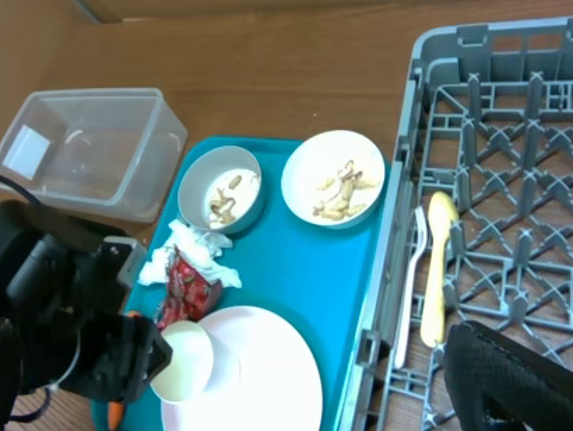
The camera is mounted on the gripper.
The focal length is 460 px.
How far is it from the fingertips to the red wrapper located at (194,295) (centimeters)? 44.3 cm, roughly.
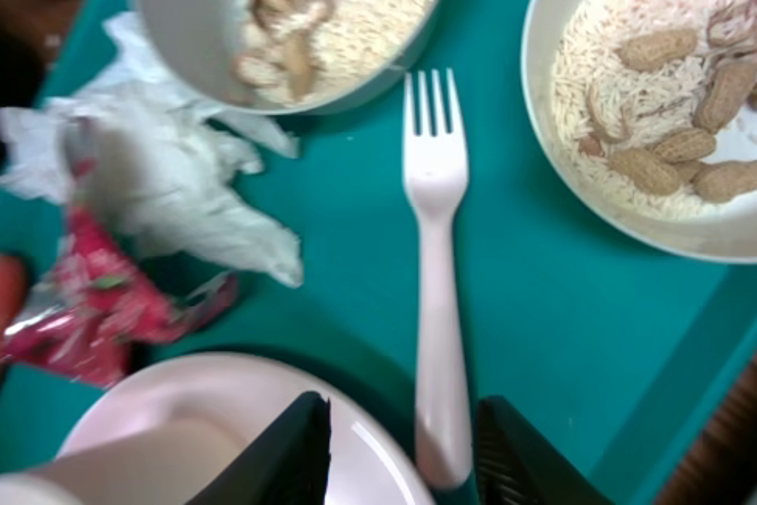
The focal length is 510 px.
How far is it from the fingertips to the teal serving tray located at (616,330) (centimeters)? 12.4 cm, roughly.
